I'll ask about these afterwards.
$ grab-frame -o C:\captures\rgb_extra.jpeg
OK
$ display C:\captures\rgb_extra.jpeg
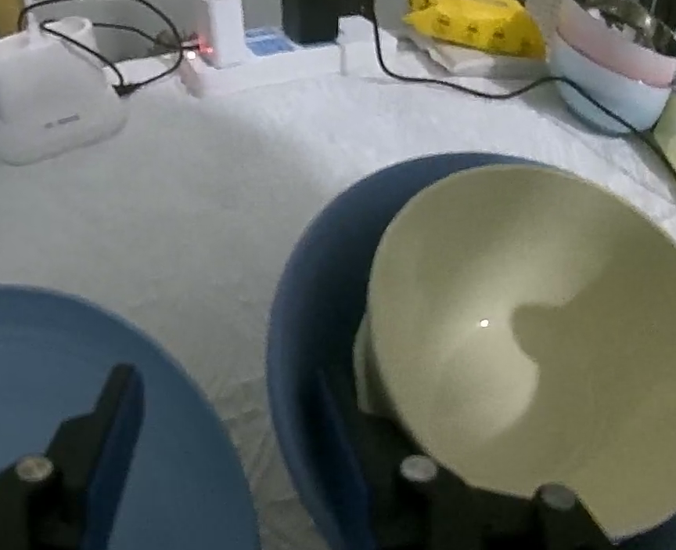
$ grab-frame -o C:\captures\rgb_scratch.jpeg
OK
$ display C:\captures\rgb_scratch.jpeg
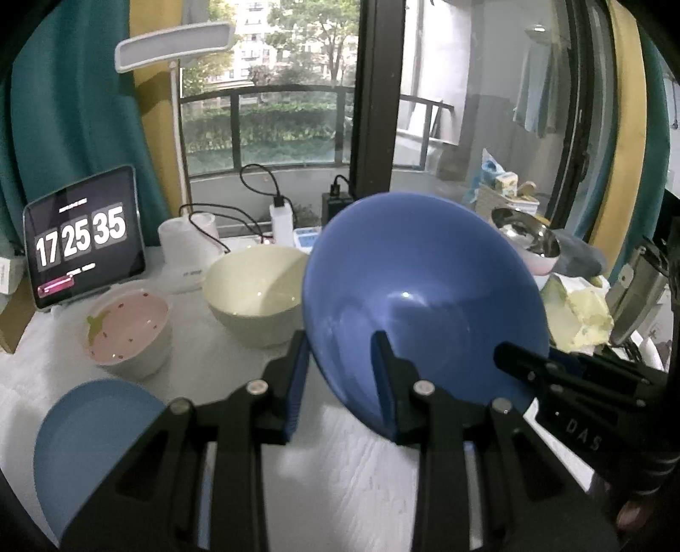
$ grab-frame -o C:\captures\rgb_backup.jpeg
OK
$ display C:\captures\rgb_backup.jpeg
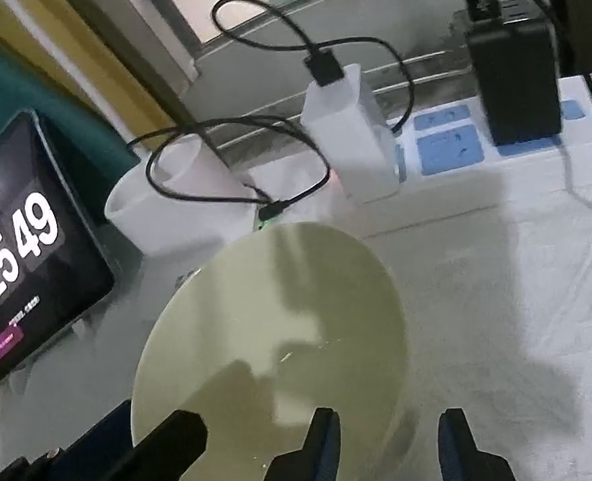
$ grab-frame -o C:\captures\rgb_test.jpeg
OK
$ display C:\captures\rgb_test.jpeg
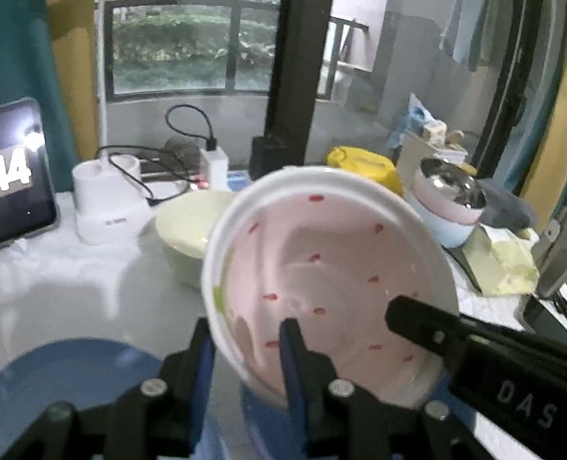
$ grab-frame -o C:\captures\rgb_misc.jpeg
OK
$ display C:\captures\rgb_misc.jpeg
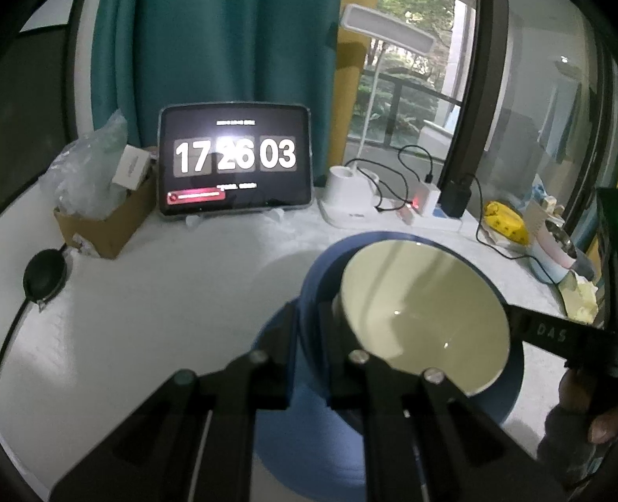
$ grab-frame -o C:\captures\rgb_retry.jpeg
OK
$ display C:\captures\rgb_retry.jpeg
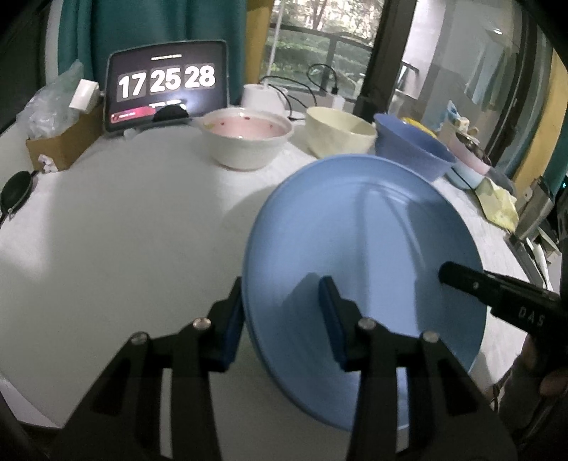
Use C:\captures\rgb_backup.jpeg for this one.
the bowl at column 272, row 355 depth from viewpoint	195 mm.
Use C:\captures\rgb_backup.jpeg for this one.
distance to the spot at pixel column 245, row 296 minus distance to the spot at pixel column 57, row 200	-111 mm.
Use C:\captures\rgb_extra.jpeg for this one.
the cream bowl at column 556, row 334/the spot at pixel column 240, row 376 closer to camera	The cream bowl at column 556, row 334.
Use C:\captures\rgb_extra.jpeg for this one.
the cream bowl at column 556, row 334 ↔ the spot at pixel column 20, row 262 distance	262 mm.
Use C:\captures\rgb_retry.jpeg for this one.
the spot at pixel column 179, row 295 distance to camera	147 mm.
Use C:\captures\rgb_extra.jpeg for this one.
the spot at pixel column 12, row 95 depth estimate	276 mm.
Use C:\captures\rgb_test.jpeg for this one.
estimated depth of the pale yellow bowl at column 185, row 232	344 mm.
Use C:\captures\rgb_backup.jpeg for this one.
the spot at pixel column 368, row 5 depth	1497 mm.
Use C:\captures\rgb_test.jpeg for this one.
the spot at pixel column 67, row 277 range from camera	286 mm.
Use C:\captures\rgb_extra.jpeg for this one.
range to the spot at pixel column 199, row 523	136 mm.
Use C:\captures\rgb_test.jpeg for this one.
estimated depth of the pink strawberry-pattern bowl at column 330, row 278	181 mm.
